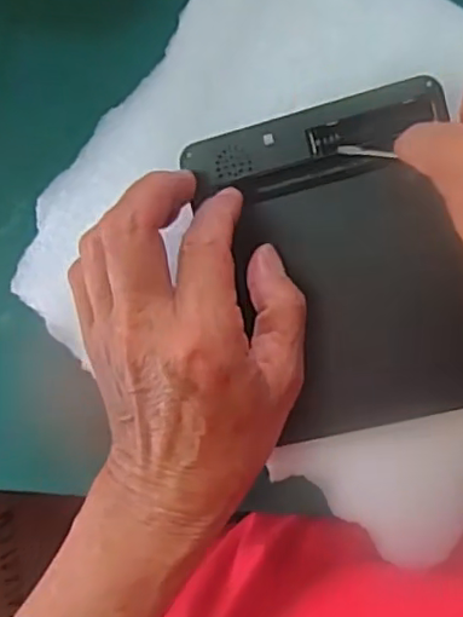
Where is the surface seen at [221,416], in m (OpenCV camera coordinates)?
(-0.002, 0.040, 0.260)

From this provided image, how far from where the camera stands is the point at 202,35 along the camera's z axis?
31.5cm

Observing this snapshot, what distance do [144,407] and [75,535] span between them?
68 mm

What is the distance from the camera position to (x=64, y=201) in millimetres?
334

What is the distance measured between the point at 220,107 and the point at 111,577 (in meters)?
0.199

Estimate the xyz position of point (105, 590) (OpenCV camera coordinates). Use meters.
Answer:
(-0.046, 0.108, 0.277)

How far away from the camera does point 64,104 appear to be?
0.344 m

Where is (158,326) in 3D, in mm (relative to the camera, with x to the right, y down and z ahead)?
(-24, 6, 254)

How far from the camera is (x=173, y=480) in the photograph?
0.902ft

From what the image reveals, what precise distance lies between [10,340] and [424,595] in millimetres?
237

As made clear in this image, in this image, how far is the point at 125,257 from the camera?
0.841 feet

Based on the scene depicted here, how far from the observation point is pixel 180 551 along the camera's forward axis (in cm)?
27.8

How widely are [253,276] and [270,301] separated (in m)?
0.014

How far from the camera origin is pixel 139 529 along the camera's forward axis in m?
0.280

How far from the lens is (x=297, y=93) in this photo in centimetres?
29.9

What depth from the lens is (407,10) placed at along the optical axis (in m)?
0.287

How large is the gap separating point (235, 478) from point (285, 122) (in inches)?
5.66
